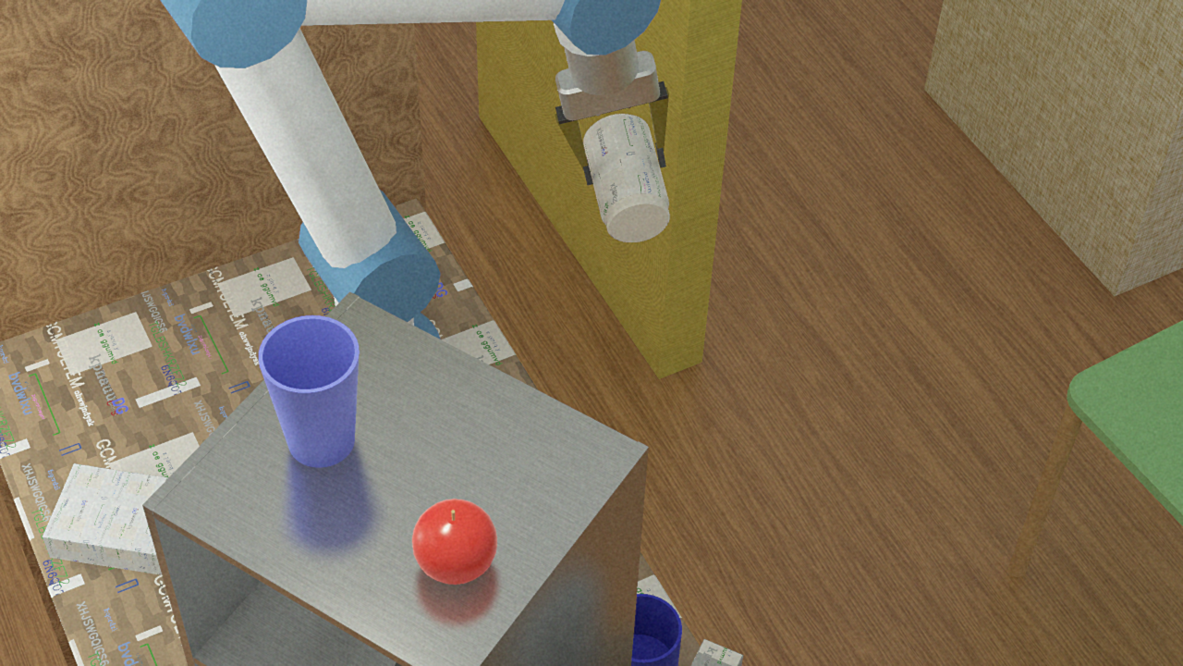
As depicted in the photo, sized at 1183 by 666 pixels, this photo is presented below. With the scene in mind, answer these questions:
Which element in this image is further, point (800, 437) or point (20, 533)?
point (800, 437)

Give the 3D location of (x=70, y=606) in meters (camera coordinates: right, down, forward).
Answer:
(-0.521, 0.273, 1.840)

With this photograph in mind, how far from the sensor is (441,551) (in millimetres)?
1310

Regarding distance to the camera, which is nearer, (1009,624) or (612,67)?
(612,67)

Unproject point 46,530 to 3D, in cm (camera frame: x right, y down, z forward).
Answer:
(-54.8, 19.9, 185.1)

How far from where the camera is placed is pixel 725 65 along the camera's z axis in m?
2.647

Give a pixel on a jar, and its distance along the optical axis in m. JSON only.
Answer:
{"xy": [627, 178], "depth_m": 2.008}

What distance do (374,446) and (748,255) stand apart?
1.984 metres

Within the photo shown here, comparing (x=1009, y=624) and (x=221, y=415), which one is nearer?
(x=221, y=415)

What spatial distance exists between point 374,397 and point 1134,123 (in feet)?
6.510

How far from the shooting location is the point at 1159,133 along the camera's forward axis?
119.07 inches

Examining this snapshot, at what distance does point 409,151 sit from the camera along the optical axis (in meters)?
2.154

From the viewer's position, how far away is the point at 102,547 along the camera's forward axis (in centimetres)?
184.2

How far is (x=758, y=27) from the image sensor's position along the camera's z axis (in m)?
3.754

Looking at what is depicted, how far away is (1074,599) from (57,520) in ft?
5.491

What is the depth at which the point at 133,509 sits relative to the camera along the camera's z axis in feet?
6.135

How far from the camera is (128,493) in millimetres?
1882

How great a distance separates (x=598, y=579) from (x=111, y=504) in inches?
25.05
